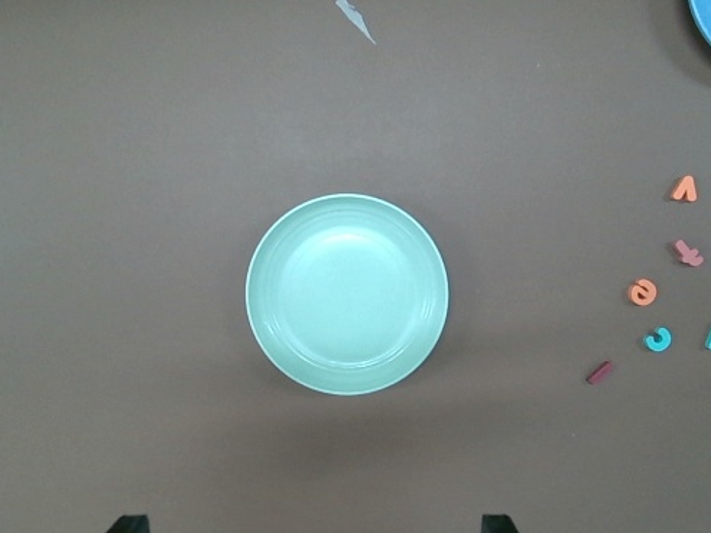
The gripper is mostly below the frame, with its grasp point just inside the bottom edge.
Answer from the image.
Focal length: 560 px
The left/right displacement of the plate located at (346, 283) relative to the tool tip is 0.3 centimetres to the right.
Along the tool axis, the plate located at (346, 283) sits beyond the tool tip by 40.7 centimetres.
